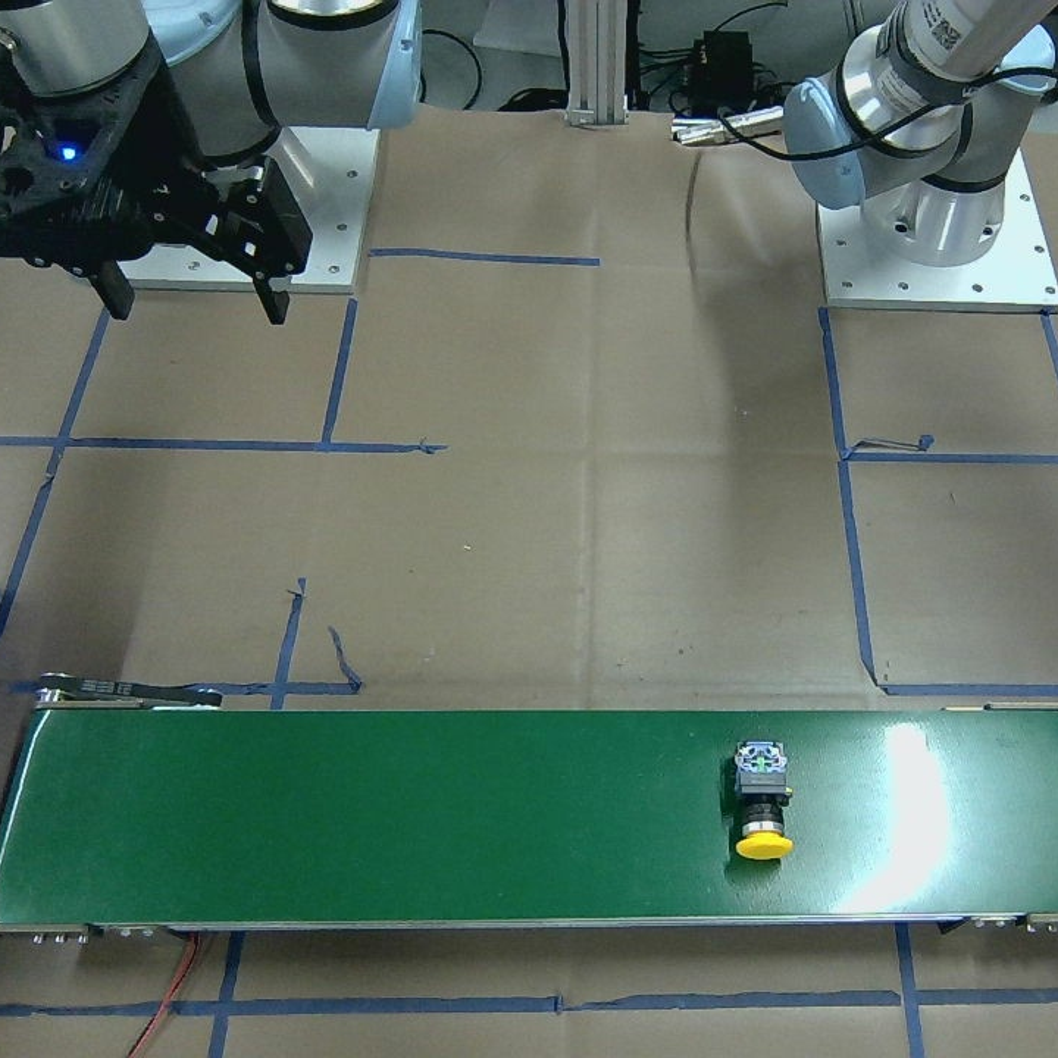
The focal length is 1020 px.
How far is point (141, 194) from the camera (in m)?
0.49
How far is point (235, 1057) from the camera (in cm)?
70.9
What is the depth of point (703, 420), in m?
0.99
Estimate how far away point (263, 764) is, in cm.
74.1
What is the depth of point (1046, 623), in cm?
90.8
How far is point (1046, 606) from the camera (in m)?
0.92
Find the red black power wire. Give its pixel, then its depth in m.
(181, 979), 0.727 m
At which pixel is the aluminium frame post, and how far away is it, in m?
(597, 30), 1.088 m
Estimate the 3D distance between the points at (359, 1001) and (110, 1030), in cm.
16.9
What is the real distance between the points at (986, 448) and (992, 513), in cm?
7.2
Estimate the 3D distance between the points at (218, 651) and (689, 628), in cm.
39.7
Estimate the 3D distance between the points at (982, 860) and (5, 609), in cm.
81.2
